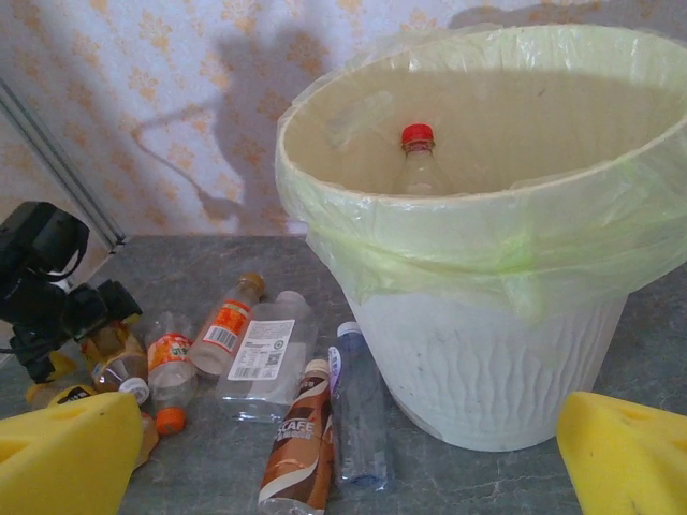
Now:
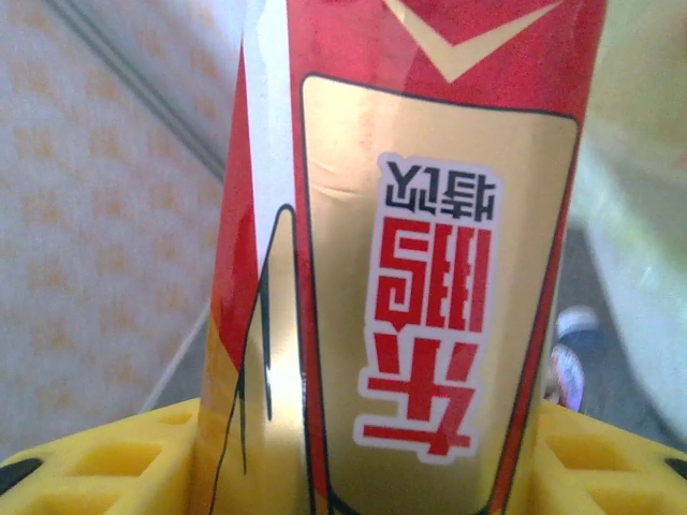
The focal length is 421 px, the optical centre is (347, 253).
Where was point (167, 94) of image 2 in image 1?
[37, 115]
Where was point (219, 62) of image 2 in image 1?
[97, 98]
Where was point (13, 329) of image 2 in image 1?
out of view
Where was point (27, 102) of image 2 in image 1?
out of view
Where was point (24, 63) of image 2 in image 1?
out of view
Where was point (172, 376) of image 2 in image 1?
out of view
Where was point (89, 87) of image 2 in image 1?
out of view
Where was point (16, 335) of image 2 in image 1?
out of view
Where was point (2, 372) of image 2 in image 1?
out of view
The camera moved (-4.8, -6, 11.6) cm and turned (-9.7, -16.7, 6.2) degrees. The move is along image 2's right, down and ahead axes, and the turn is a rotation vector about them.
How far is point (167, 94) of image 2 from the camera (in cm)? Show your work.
Same point in image 1: (37, 115)
Lens distortion: small
Corrected for the turn = (37, 115) rotated by (9.7, 16.7, -6.2) degrees = (170, 85)
Disparity in y = 85 - 94 = -9 px, too small to triangulate
Estimated depth ~ 71.9 cm
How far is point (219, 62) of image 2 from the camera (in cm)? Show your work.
Same point in image 1: (97, 98)
Lens distortion: small
Corrected for the turn = (97, 98) rotated by (9.7, 16.7, -6.2) degrees = (214, 58)
Disparity in x = 214 - 219 = -5 px, too small to triangulate
Estimated depth ~ 61.3 cm
